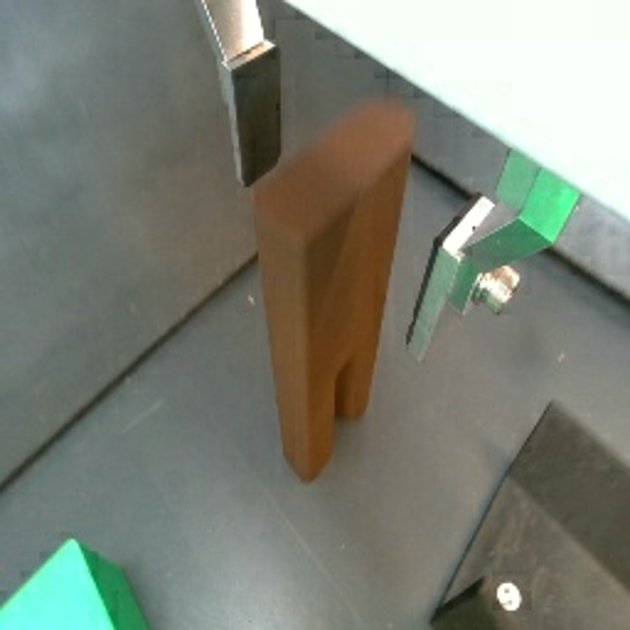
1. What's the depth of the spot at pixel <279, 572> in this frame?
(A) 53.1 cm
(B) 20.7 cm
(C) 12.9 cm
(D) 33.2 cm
(B)
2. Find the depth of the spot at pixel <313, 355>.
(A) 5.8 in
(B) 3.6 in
(A)
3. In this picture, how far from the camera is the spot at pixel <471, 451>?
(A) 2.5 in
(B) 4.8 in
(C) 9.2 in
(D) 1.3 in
(C)
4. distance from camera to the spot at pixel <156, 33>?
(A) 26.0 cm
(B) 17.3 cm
(A)
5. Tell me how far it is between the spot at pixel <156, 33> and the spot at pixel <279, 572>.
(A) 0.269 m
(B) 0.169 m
(A)
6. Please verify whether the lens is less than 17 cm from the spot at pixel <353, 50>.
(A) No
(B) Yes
(A)
